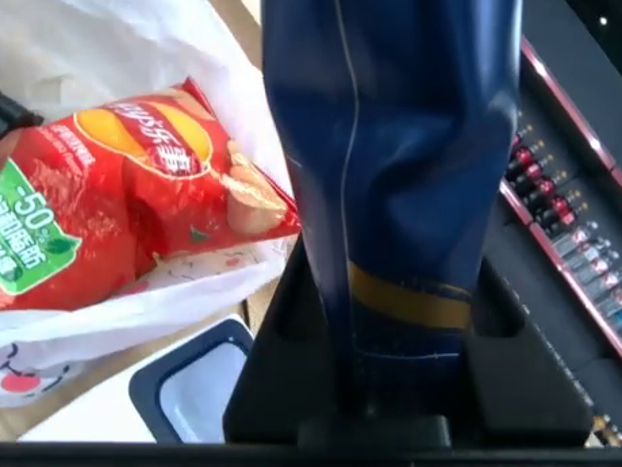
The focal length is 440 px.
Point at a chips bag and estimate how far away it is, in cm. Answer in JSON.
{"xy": [127, 188], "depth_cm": 23.8}
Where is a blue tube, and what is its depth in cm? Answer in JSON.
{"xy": [392, 52], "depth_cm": 4.6}
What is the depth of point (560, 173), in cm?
201.7
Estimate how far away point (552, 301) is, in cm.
202.0
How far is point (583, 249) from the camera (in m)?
2.007
